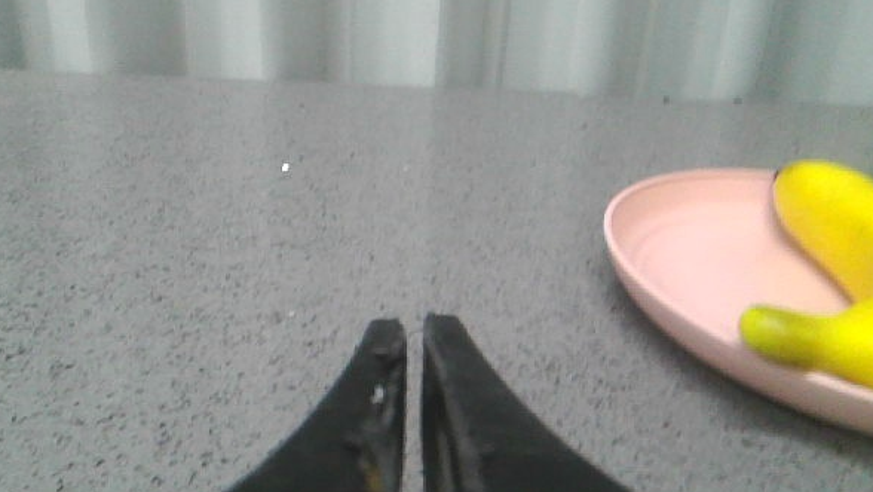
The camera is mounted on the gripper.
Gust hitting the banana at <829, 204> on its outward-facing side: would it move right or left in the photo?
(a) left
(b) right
a

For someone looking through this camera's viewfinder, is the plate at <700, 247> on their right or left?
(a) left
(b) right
b

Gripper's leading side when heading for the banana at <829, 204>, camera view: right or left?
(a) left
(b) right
b

